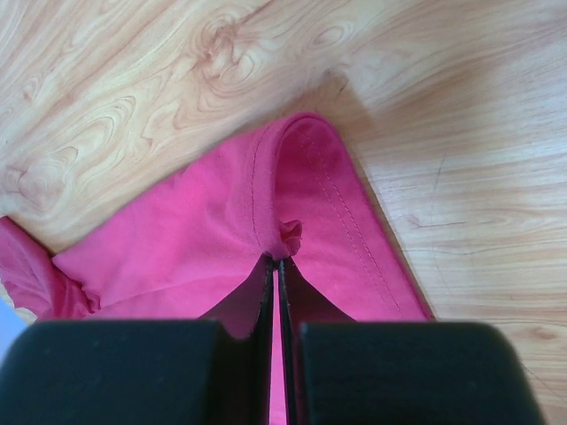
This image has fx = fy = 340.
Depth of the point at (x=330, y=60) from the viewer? About 0.144m from the camera.
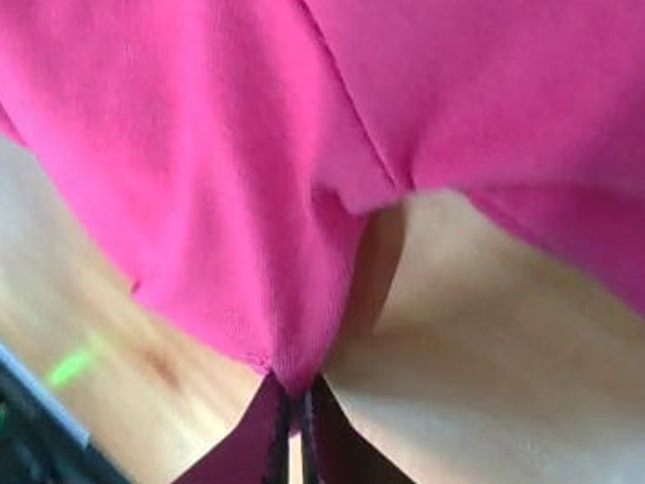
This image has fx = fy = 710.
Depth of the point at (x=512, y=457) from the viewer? About 0.120m from the camera.
